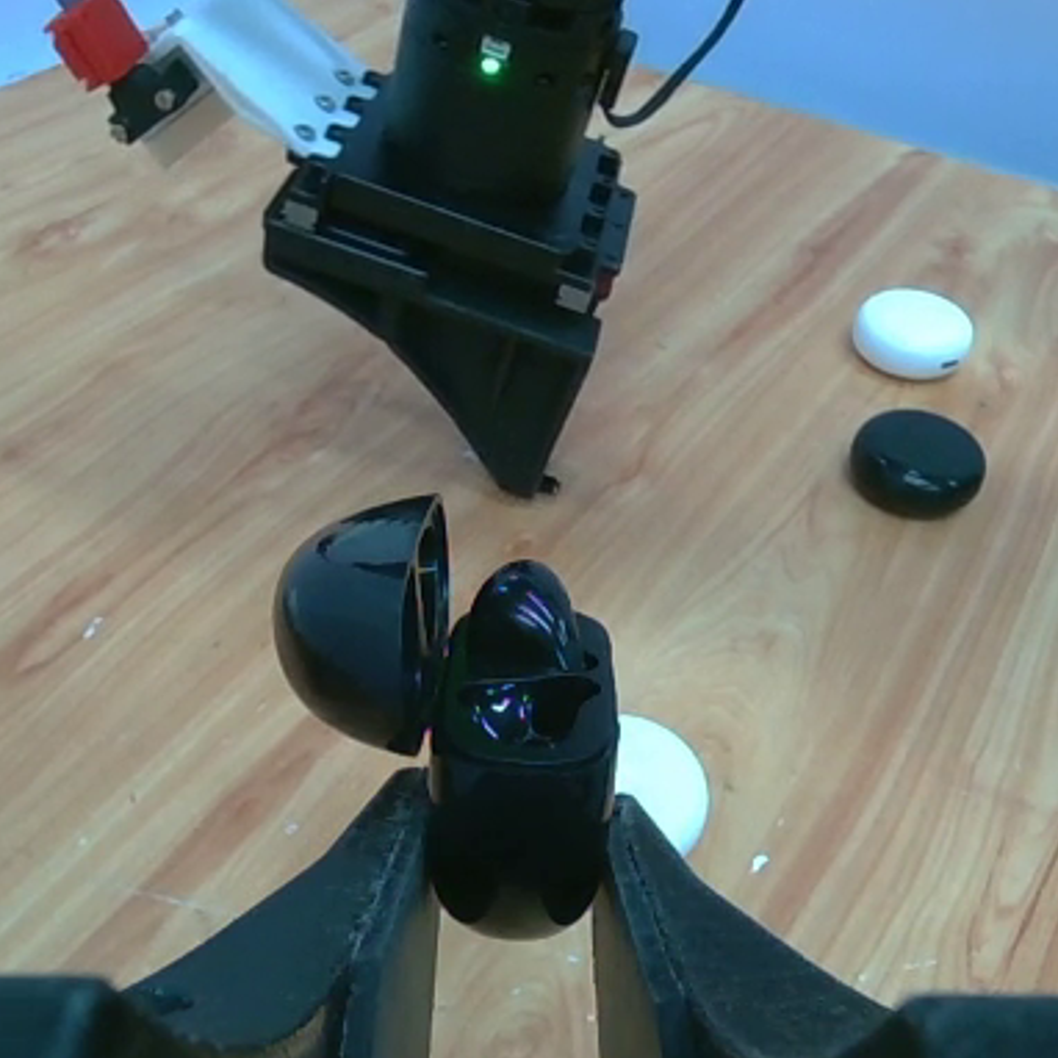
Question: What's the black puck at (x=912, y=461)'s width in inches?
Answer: 1.9

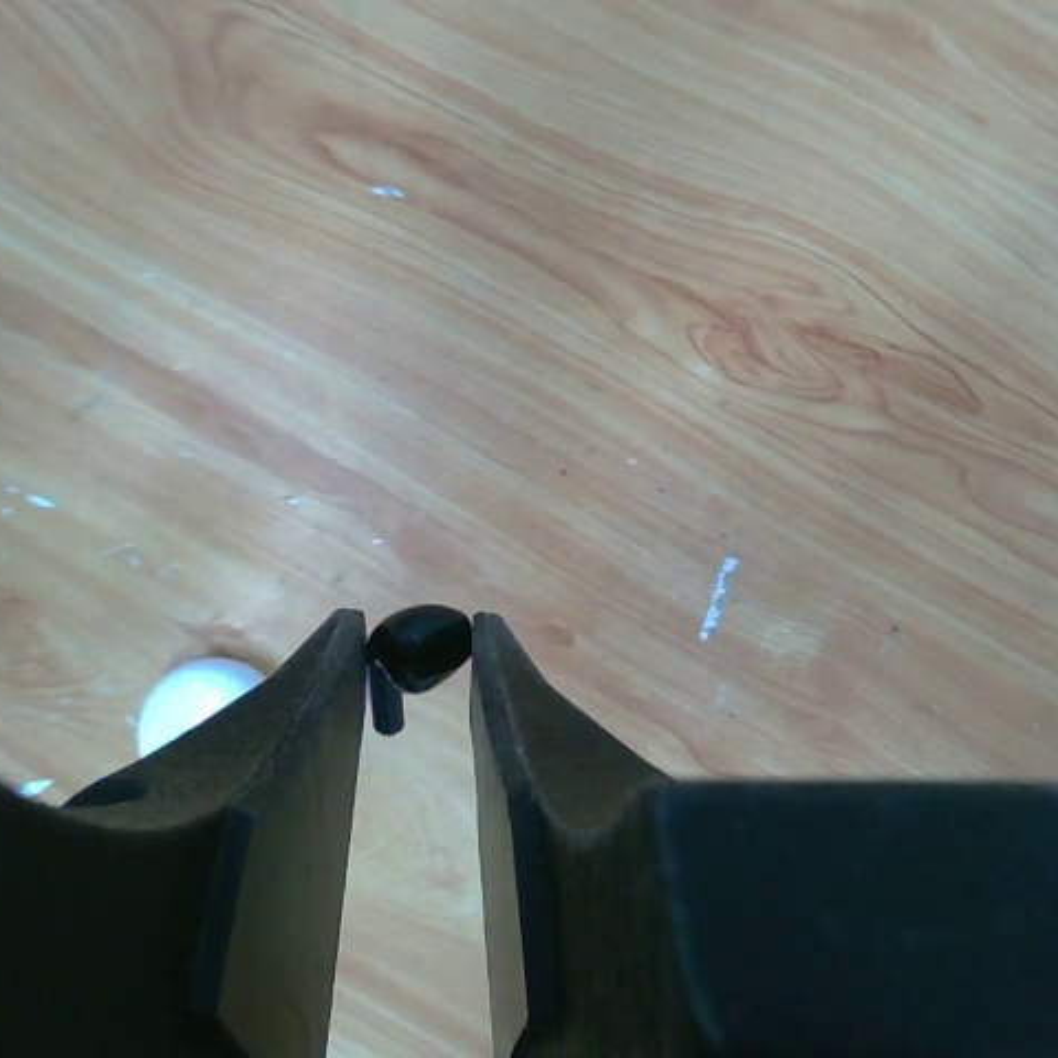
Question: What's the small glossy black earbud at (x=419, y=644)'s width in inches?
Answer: 0.5

